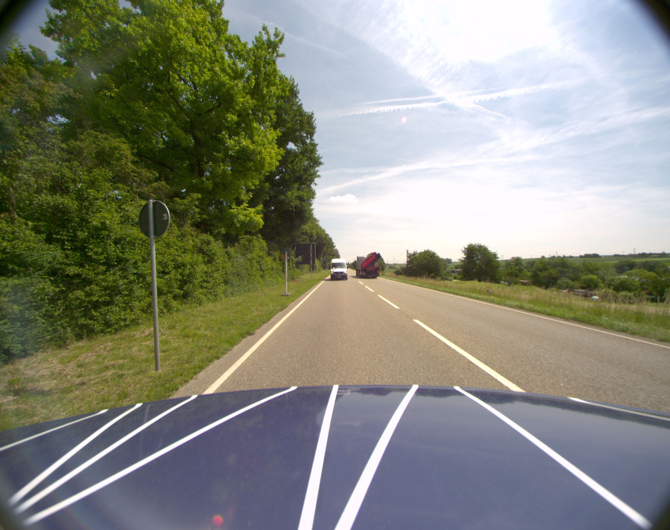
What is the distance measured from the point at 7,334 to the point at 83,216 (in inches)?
124

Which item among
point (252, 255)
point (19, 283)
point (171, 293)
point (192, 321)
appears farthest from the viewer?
point (252, 255)

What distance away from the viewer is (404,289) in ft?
57.4

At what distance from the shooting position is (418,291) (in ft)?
53.0

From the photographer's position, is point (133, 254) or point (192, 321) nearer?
point (133, 254)

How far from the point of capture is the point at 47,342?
13.9ft

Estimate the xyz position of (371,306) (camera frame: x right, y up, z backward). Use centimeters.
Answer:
(144, -159, -955)

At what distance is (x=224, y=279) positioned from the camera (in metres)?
11.1

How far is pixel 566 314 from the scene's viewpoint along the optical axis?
28.1ft

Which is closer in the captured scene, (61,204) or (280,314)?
(61,204)

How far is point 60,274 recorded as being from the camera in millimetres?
4480

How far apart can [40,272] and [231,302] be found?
626 centimetres

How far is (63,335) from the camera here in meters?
4.51

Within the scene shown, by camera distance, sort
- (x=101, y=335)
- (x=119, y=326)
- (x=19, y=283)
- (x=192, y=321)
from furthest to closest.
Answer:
(x=192, y=321), (x=119, y=326), (x=101, y=335), (x=19, y=283)

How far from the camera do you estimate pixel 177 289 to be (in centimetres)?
822

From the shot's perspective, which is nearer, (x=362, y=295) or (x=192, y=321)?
(x=192, y=321)

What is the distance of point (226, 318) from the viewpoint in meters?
7.58

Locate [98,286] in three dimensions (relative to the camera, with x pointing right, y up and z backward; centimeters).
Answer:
(-503, -40, -498)

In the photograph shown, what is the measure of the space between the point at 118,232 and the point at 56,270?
1.33m

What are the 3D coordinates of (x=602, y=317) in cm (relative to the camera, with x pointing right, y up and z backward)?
(920, -172, -815)

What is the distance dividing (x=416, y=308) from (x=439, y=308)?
39.4 inches

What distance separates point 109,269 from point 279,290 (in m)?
10.9

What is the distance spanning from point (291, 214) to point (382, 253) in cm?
1179
